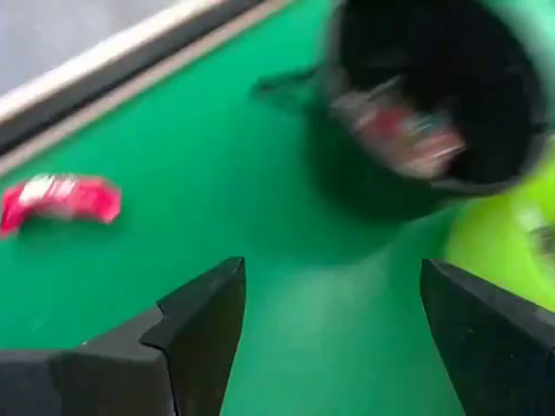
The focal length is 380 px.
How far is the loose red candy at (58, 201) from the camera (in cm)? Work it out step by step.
Actual size ≈ 8.6 cm
Endpoints: (0, 210), (120, 193)
Size in pixels = √((120 − 0)² + (210 − 193)²) = 121 px
Distance = focal length × actual size ÷ size in pixels = 380 × 8.6 ÷ 121 = 27.0 cm
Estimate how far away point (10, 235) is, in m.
0.28
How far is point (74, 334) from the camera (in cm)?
26.9
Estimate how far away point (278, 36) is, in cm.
39.5
